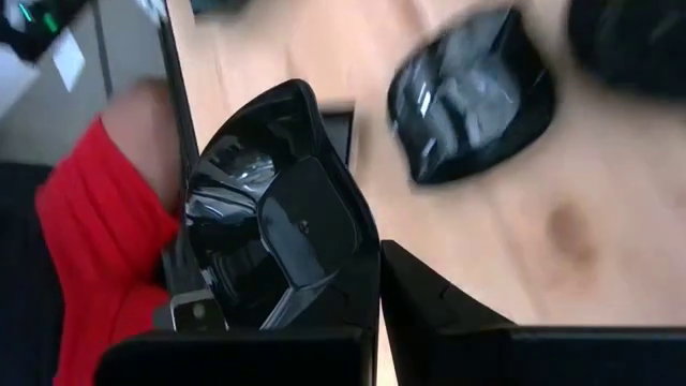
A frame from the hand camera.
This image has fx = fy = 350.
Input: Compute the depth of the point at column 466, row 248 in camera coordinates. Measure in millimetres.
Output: About 203 mm
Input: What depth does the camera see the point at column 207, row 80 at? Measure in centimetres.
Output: About 32.7 cm
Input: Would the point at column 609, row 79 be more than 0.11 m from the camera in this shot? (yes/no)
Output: Yes
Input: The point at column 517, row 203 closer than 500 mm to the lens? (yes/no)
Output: Yes
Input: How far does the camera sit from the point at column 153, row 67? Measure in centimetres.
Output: About 37.3 cm
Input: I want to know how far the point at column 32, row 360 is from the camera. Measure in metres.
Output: About 0.542 m
